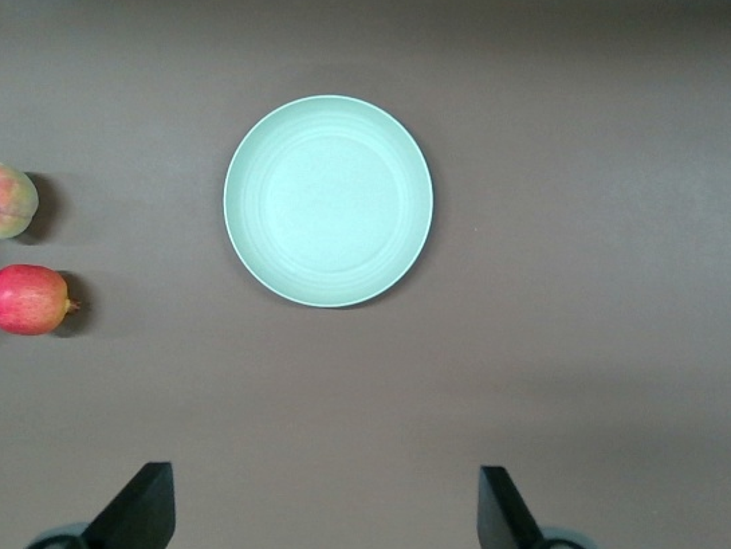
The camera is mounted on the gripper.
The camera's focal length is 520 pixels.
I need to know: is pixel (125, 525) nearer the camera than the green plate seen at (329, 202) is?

yes

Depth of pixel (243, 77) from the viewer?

23.1 inches or so.

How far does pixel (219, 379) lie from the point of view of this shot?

Estimated at 23.6 inches.

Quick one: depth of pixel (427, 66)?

I'd estimate 22.7 inches.

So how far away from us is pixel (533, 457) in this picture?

Its depth is about 23.0 inches.

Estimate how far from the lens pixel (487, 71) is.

Pixel (487, 71) sits about 22.6 inches away.

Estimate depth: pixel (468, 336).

23.0 inches, roughly.

